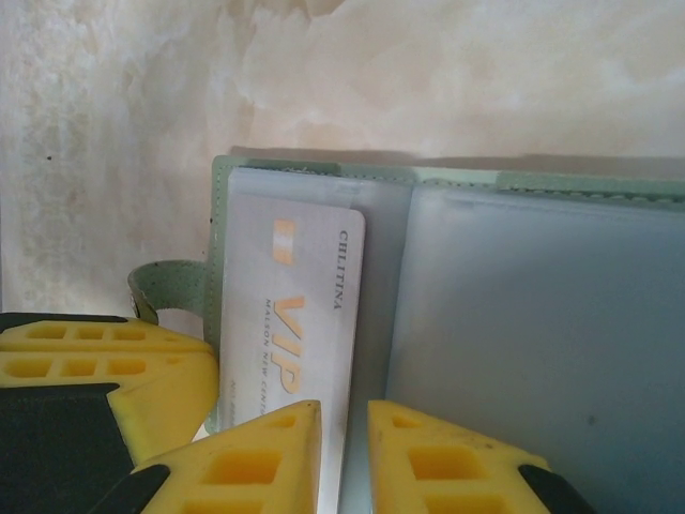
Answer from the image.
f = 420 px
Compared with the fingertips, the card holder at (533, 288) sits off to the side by 1.3 in to the right.
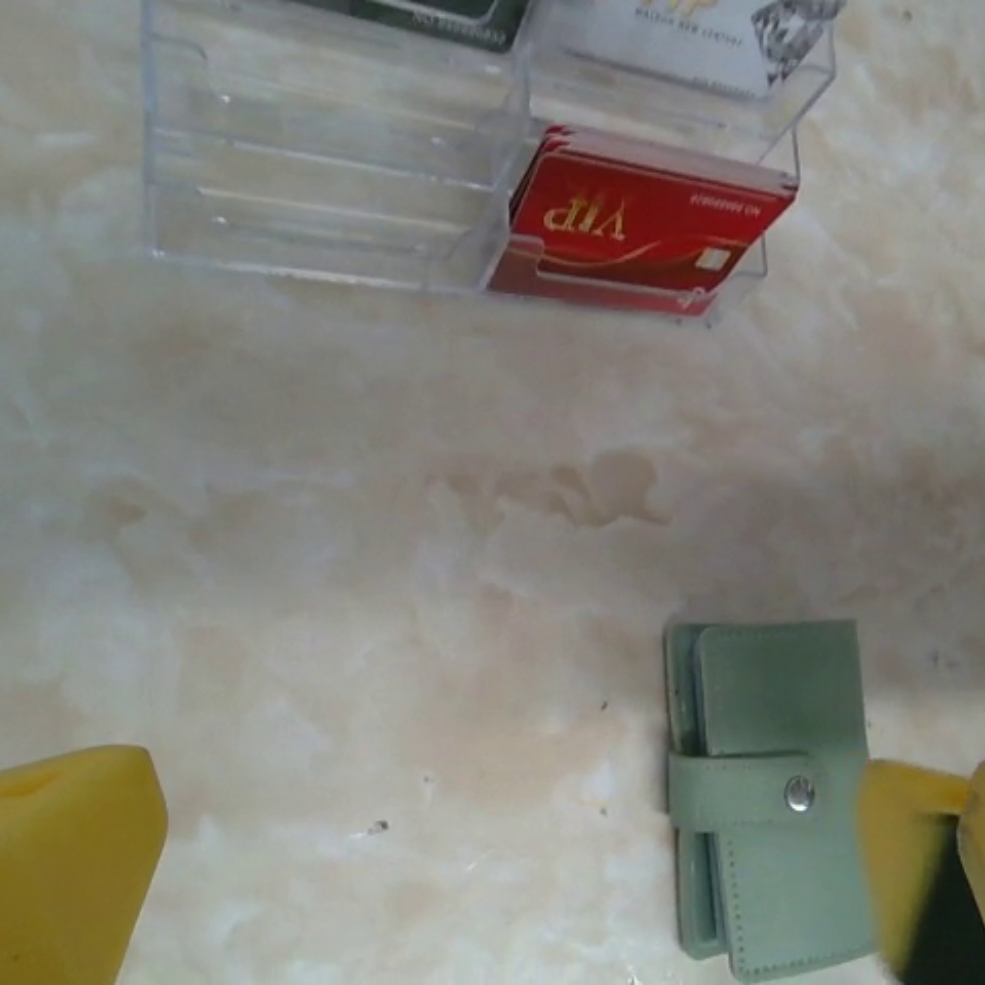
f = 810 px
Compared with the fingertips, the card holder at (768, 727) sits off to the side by 2.6 in to the right.
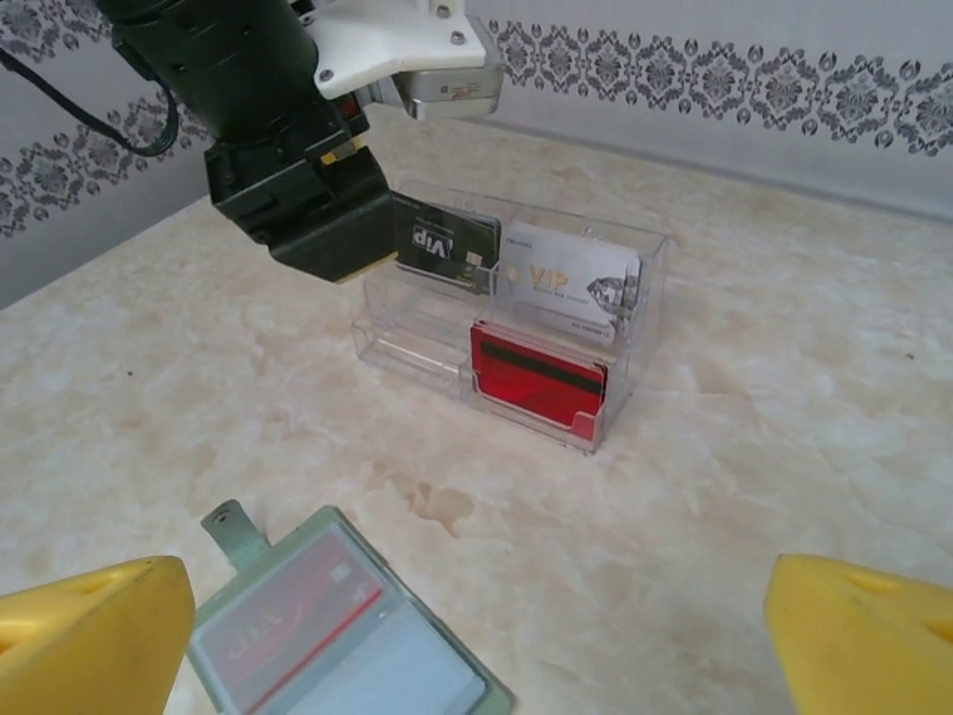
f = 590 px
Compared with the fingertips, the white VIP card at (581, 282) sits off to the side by 2.5 in to the right.
